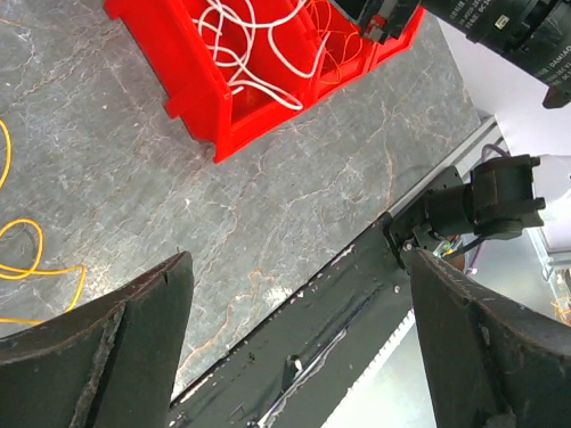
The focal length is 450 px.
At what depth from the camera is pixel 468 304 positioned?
95 mm

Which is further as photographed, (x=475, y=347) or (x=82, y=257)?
(x=82, y=257)

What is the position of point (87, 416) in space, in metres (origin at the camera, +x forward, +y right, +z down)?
(0.079, -0.034, 0.035)

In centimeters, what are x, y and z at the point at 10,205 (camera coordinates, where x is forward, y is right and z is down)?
(29.5, -17.7, -0.6)

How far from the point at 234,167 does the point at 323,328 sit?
17.8 centimetres

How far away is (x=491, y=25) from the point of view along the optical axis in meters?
0.220

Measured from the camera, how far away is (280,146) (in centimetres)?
44.8

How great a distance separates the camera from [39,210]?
0.305m

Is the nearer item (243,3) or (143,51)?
(143,51)

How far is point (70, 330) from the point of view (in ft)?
0.280

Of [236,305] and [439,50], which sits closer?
[236,305]

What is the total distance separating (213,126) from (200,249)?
0.333 feet

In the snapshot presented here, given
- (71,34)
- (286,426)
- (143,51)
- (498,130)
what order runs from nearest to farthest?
1. (71,34)
2. (143,51)
3. (286,426)
4. (498,130)

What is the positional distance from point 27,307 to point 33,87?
0.151m

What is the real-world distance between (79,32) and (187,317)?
0.291m

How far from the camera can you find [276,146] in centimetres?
44.5

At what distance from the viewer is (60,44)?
33.2 centimetres

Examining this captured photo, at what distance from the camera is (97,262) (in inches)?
12.69

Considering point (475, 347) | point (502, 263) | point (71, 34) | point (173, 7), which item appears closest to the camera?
point (475, 347)

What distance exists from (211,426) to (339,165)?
288mm

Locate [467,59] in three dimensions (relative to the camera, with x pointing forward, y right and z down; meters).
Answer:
(0.731, 0.308, -0.261)

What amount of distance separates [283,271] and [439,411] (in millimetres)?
311

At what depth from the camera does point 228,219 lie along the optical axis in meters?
0.396
